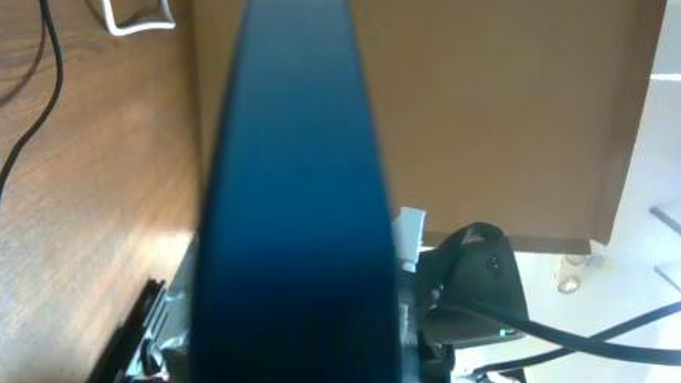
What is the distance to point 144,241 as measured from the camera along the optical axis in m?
0.641

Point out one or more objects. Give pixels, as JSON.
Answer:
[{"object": "phone", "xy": [292, 178]}]

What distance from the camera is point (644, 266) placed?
286.8 cm

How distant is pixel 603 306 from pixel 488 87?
256.6cm

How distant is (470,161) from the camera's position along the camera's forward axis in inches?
37.13

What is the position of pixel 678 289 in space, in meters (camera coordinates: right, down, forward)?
(1.781, 0.516, 2.795)

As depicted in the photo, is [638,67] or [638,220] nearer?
[638,67]

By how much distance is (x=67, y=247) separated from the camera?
438 millimetres

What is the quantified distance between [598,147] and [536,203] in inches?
5.71

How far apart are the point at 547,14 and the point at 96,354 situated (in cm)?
83.0

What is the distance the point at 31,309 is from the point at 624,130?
949 mm

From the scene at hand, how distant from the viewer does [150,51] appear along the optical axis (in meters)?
0.643

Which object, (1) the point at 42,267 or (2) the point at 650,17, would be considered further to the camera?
(2) the point at 650,17

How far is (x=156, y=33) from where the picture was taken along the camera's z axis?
66.2 cm

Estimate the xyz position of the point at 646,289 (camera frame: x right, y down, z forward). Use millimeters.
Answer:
(1682, 540, 2910)

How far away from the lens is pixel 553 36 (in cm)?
86.3

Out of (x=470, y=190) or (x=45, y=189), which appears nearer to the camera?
(x=45, y=189)

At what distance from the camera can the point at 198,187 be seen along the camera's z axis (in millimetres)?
935
